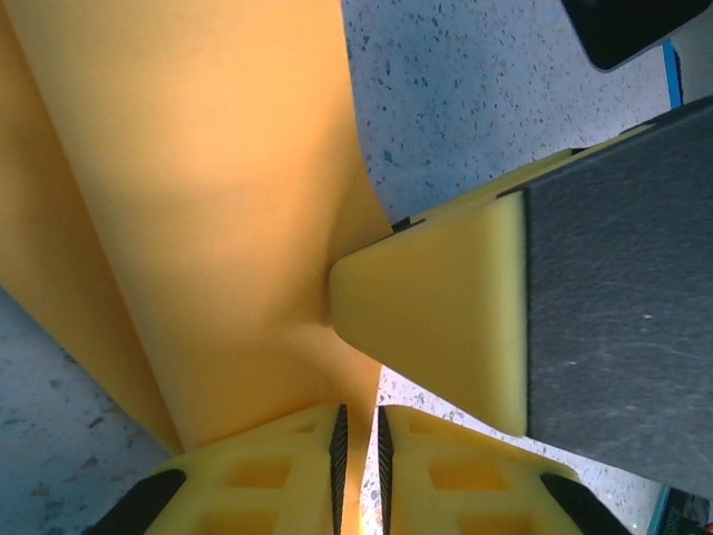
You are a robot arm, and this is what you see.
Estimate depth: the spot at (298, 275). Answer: 8.4 centimeters, roughly.
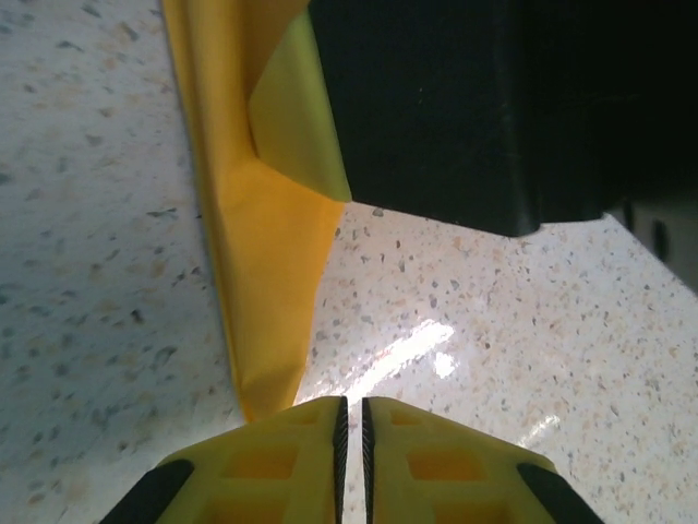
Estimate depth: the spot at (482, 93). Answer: 6.4 centimeters, roughly.
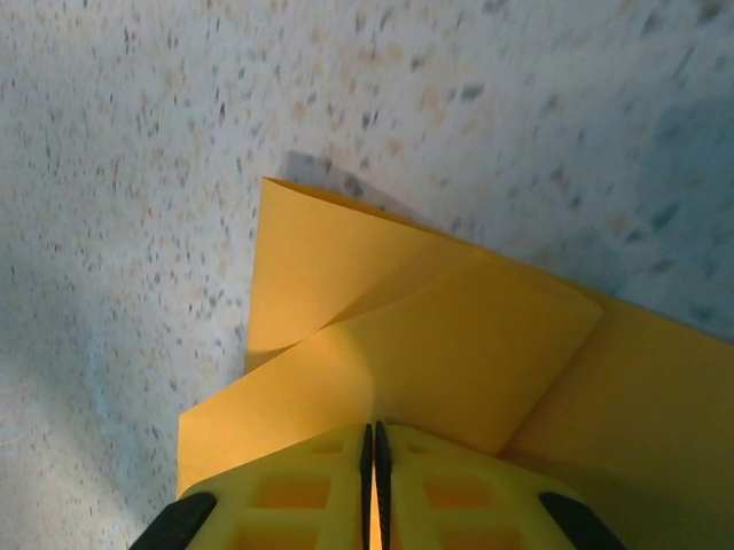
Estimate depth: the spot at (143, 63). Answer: 12.6 centimeters, roughly.
